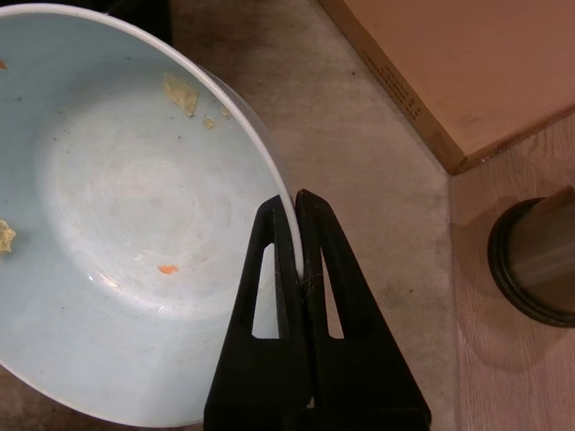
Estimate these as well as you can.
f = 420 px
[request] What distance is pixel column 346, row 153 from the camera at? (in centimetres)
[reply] About 79.2 centimetres.
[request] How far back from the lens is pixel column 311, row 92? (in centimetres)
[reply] That's 83.4 centimetres.
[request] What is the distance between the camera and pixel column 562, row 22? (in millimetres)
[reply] The camera is 829 millimetres from pixel column 562, row 22.
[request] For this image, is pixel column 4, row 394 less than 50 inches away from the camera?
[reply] Yes
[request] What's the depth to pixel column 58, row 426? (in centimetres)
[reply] Estimated at 61.7 centimetres.
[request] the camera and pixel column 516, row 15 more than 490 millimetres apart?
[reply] Yes
